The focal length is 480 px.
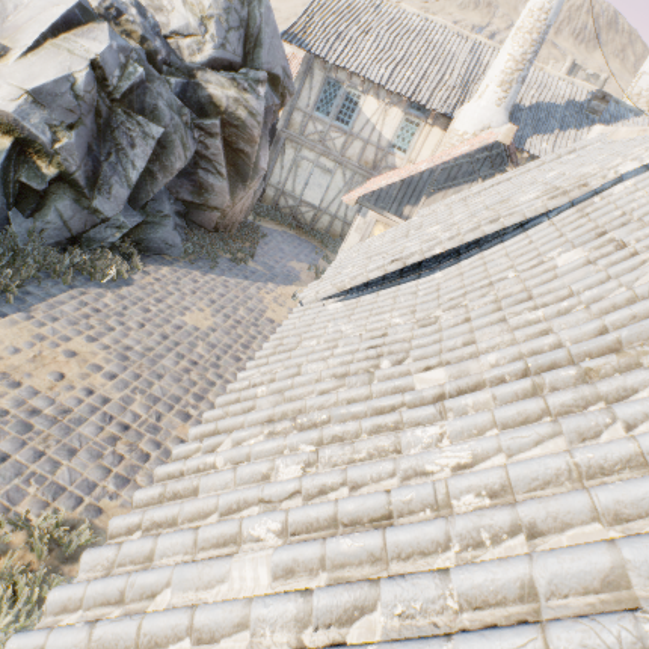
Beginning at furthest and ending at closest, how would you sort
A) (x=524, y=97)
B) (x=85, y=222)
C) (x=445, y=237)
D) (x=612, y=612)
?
(x=524, y=97)
(x=85, y=222)
(x=445, y=237)
(x=612, y=612)

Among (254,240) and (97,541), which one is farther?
(254,240)

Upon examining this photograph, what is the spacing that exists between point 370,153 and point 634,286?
15.4m

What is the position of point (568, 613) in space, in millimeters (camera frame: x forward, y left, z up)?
(1154, -543, -633)

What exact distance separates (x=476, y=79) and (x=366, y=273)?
14.6 m

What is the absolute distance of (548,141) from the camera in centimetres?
1541

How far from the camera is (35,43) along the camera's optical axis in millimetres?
8919

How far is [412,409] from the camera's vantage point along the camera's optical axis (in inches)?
88.5

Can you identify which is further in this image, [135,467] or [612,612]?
[135,467]

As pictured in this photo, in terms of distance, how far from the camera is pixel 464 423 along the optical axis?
198 centimetres

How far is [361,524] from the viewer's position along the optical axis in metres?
1.72

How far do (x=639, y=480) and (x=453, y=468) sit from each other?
1.98 feet

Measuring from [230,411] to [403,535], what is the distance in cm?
177

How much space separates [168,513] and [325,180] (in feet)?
53.8

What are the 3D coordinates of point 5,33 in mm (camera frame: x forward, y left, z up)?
(9062, 6381, 5817)

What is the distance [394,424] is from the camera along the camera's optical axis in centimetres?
224

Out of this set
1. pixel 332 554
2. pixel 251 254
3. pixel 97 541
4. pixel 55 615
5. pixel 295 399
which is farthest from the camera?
pixel 251 254

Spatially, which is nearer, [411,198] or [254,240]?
[411,198]

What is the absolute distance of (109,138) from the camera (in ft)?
32.6

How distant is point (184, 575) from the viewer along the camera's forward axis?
1.77m

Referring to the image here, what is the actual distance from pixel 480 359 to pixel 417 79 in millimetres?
15839

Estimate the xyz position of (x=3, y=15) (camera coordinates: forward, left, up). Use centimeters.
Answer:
(920, 654, 630)

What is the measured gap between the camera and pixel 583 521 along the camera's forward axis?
4.40 feet
